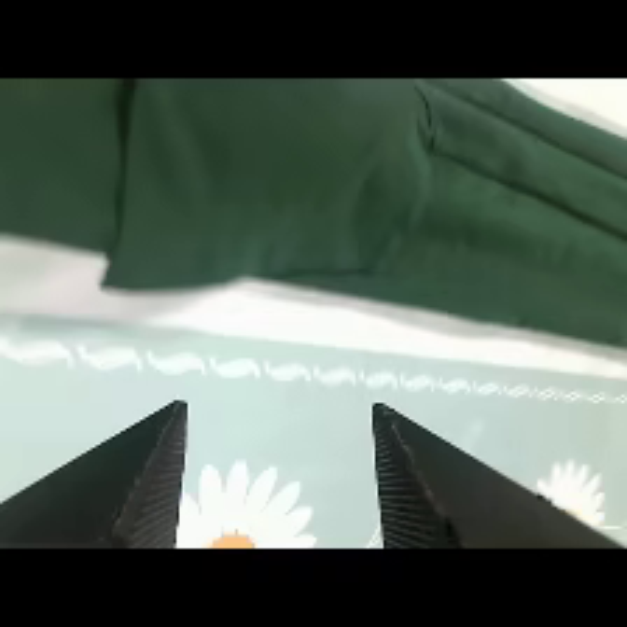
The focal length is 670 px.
**Question:** From where this photo was taken, how far away is the point at (424, 370)? Tell me briefly.
**Answer:** I'd estimate 44.4 cm.

**Question:** Now determine: the point at (536, 298) or the point at (34, 426), which is farther from the camera? Tell me briefly.
**Answer:** I think the point at (536, 298).

**Question:** Measure the straight-line distance from the point at (76, 194) to the point at (418, 250). Tell me briefly.
**Answer:** Roughly 20.0 cm in a straight line.

**Question:** How far away from the viewer does the point at (146, 127) sit? Tell me briefly.
**Answer:** 31.5 cm from the camera.

**Question:** For my depth test, please say which of the point at (281, 482) and the point at (76, 194) is the farther object. Tell me briefly.
**Answer:** The point at (281, 482) is deeper.

